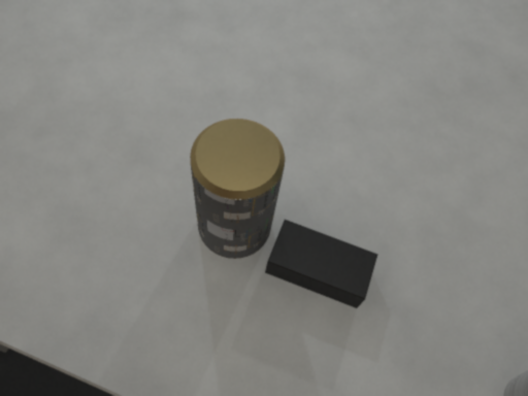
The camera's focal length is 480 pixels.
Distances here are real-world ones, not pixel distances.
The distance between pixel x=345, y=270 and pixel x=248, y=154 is 14 cm.
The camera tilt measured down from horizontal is 62°.
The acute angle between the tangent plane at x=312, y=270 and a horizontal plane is 0°.
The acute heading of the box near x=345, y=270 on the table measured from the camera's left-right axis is 21°.
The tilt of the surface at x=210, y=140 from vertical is 90°.
